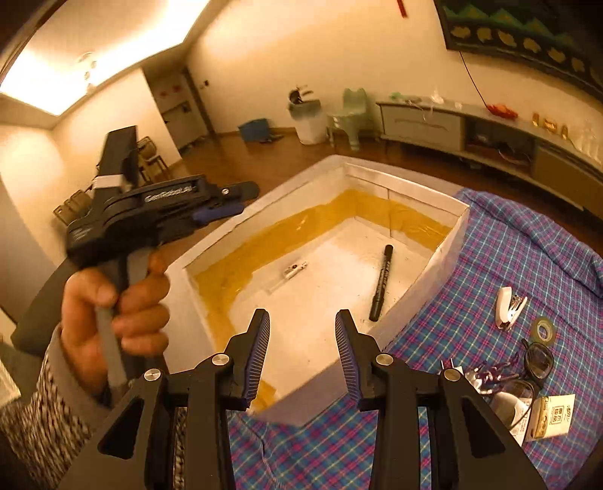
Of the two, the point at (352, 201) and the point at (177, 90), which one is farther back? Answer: The point at (177, 90)
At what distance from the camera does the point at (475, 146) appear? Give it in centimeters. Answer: About 102.6 cm
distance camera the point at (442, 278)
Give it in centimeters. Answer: About 24.6 cm
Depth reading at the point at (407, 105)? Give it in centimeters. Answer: About 116.1 cm
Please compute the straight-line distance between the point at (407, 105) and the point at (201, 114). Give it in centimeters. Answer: About 460.6 cm
